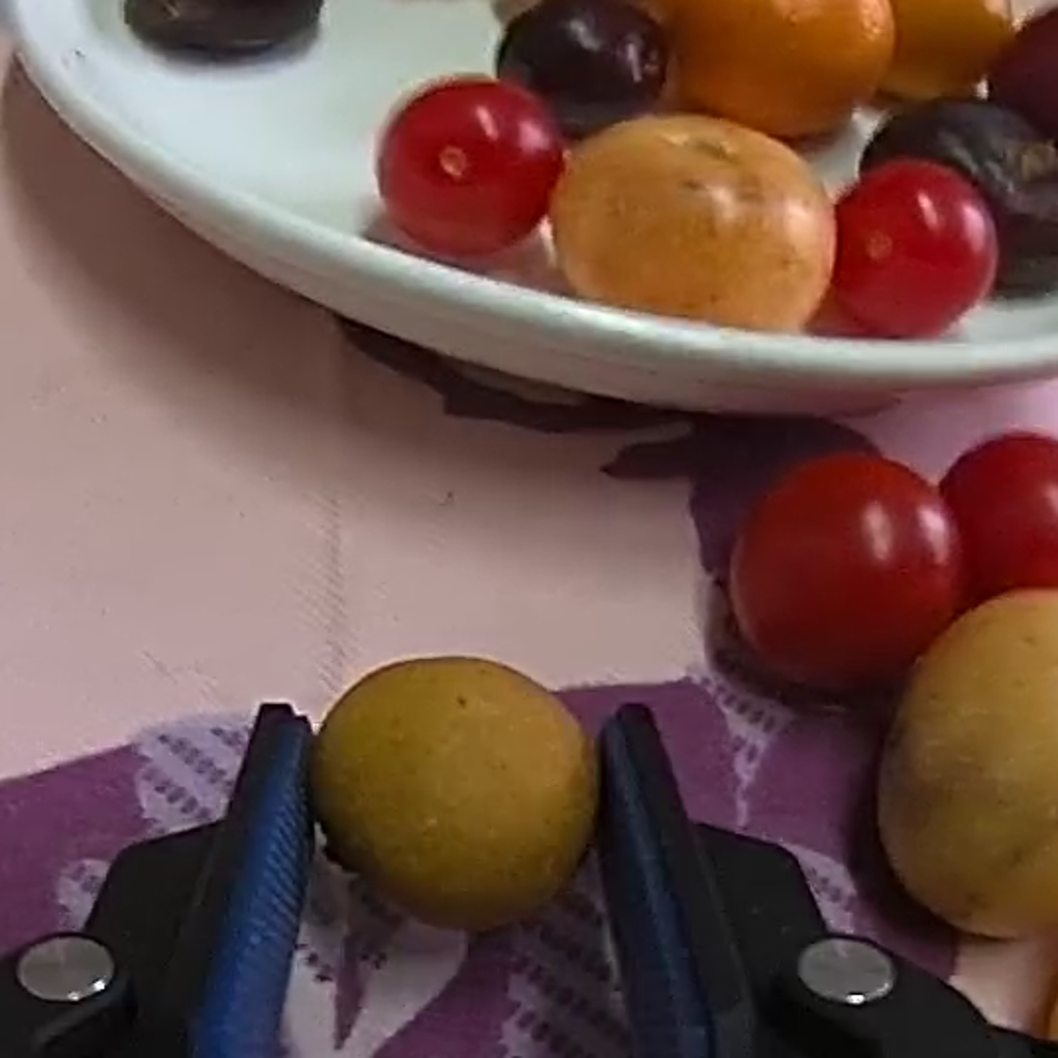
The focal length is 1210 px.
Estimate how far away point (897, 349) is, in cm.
14.5
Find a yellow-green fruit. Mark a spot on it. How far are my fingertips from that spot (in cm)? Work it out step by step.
Where the fingertips would meet: at (447, 761), depth ≈ 13.1 cm
Yellow-green fruit: at (455, 791), depth ≈ 11.0 cm
Forward = object depth − fingertip depth = 11.0 − 13.1 = -2.1 cm
Right of the fingertips ≈ 0.1 cm
Down from the fingertips ≈ -0.3 cm
Distance = √(forward² + right² + down²) = √((-2.1)² + 0.1² + (-0.3)²) = 2.1 cm
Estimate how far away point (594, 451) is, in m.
0.18
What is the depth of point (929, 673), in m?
0.13
